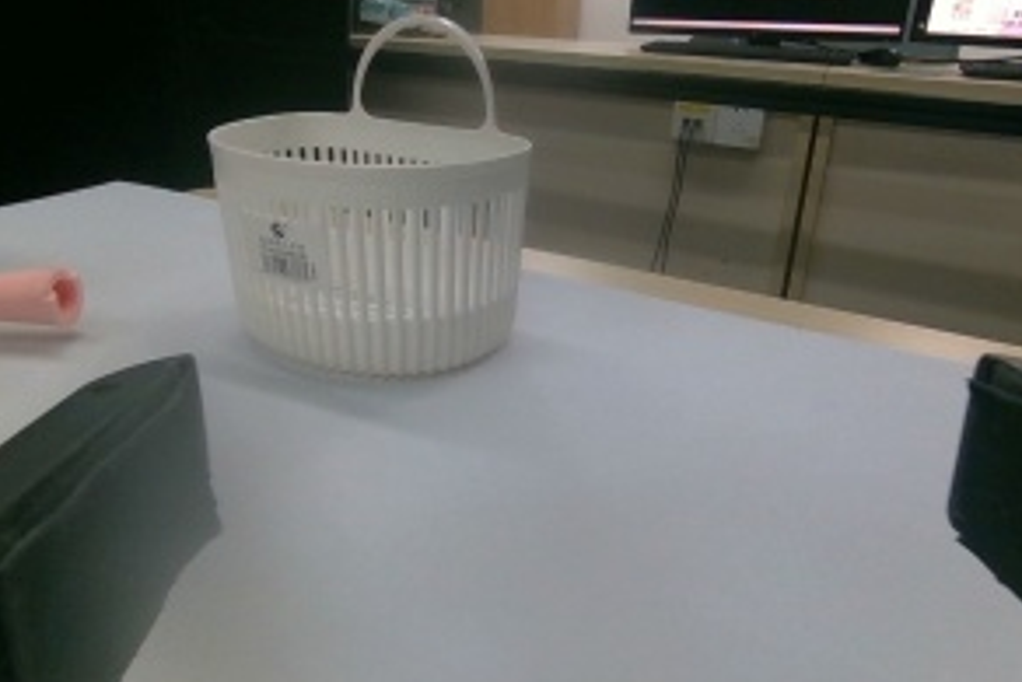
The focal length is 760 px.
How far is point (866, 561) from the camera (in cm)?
24.7
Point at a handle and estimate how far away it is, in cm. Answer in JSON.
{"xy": [33, 295], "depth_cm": 36.1}
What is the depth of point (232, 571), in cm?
23.5
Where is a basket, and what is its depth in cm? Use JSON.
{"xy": [372, 204], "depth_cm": 31.5}
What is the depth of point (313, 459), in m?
0.293
